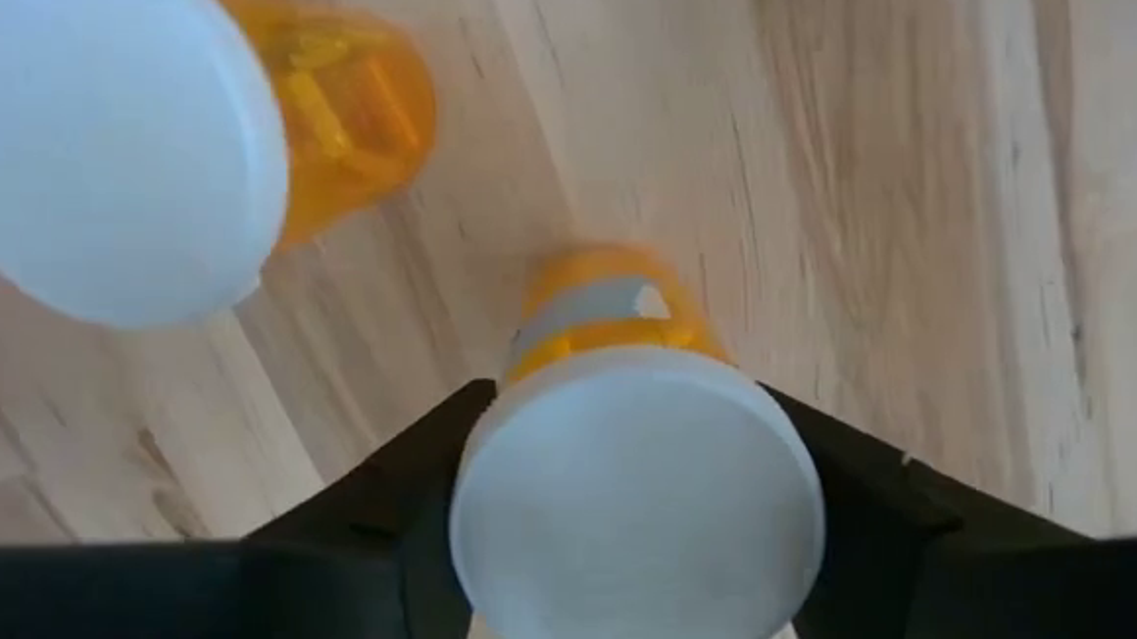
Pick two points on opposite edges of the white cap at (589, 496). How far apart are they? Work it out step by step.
Real size: about 3.9 cm
Opposite edges: (455, 496), (820, 496)
Apparent size = 820 - 455 = 365 px
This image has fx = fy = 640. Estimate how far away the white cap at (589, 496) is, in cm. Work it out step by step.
Distance = focal length * real size / apparent size = 640 * 3.9 / 365 = 6.8 cm
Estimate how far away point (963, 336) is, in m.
0.126
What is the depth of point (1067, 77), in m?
0.108
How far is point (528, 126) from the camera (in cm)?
12.7
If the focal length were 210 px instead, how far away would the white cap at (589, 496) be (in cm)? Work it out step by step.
Distance = focal length * real size / apparent size = 210 * 3.9 / 365 = 2.2 cm
